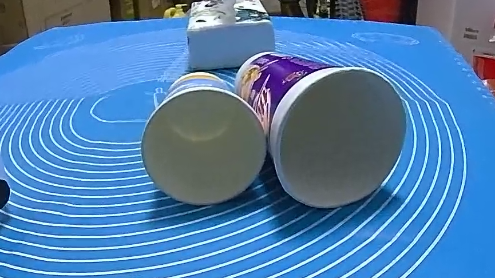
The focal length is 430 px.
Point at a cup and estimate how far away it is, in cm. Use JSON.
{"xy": [335, 125], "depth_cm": 21.8}
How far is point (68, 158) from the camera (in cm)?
30.0
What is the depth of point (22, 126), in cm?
34.8
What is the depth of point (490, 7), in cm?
119.3
